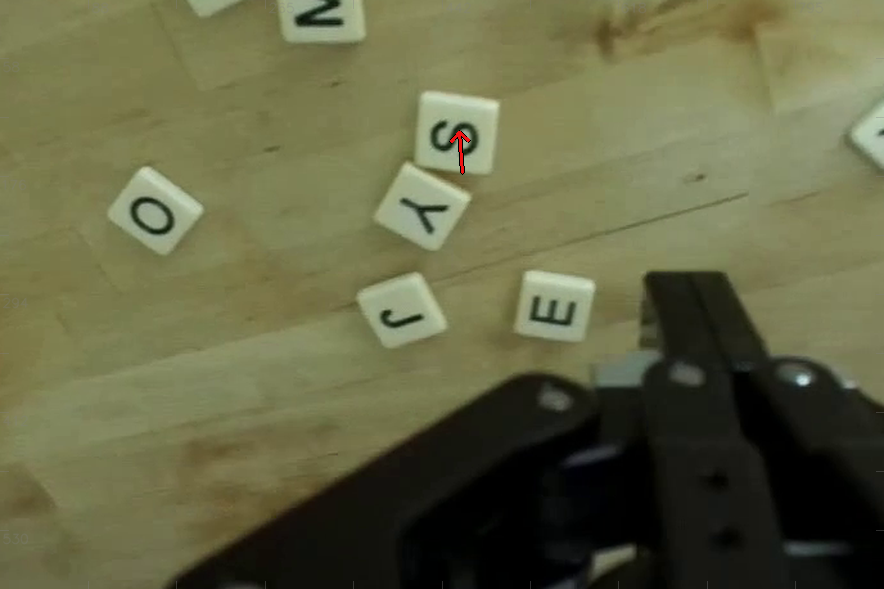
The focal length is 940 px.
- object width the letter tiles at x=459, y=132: 1.9 centimeters
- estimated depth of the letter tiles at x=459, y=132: 22.8 centimeters
